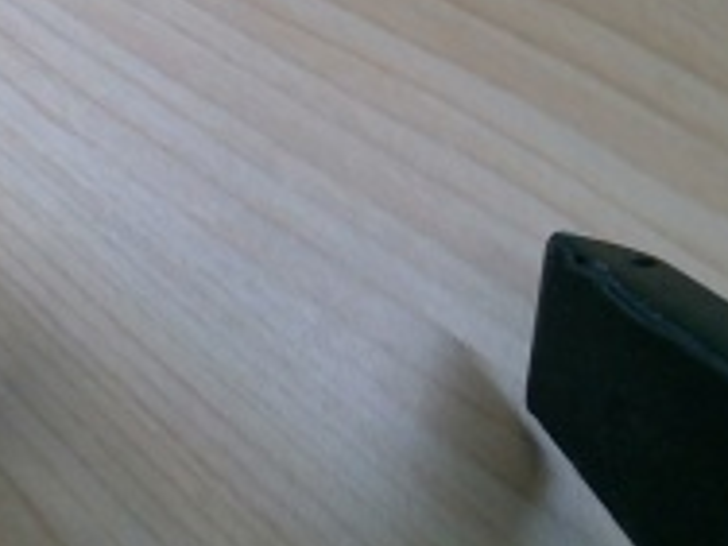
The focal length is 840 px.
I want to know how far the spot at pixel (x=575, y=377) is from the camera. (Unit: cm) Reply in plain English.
The distance from the camera to the spot at pixel (x=575, y=377) is 9.3 cm.
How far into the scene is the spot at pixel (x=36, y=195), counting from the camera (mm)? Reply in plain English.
From where the picture was taken, the spot at pixel (x=36, y=195) is about 112 mm away.
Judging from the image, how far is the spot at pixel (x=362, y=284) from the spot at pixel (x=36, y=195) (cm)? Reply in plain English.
The distance separating the spot at pixel (x=362, y=284) and the spot at pixel (x=36, y=195) is roughly 4.7 cm.
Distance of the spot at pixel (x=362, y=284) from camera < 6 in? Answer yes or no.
Yes.
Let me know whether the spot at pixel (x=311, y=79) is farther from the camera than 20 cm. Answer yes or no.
No.
